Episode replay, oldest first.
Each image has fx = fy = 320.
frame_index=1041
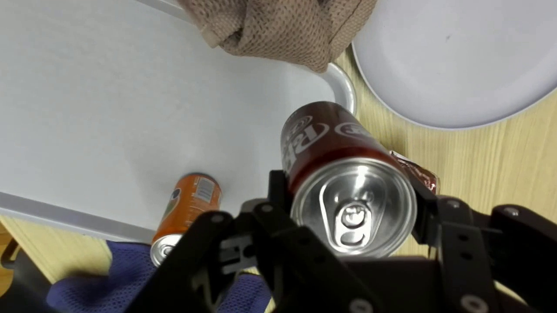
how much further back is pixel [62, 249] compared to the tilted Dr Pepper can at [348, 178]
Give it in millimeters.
290 millimetres.

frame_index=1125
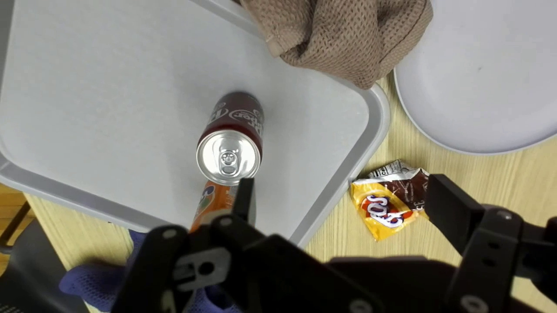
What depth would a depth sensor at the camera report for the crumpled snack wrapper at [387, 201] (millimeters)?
392 millimetres.

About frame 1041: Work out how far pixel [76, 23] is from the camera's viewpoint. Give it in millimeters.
294 millimetres.

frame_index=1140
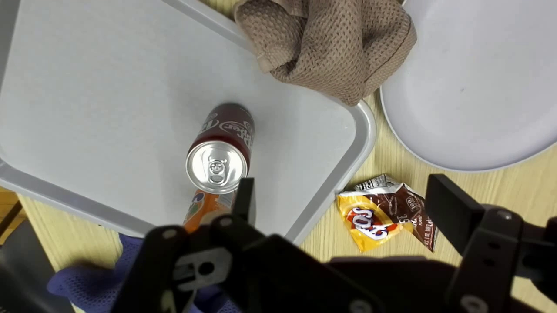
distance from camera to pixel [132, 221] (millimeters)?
422 millimetres.

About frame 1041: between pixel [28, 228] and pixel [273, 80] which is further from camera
Pixel [28, 228].

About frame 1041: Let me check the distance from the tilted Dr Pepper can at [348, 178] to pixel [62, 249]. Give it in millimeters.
450 millimetres.

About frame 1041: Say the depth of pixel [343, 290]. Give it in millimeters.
73 millimetres.

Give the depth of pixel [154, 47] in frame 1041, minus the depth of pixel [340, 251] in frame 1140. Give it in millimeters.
-158 millimetres.

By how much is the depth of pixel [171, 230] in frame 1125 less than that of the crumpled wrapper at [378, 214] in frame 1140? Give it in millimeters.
294 millimetres.

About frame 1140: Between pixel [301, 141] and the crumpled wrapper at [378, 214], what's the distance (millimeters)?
135 millimetres.

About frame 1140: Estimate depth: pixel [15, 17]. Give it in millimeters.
318 millimetres.

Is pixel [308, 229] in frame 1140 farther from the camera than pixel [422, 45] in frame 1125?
Yes.

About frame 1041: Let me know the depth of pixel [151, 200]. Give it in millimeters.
394 millimetres.

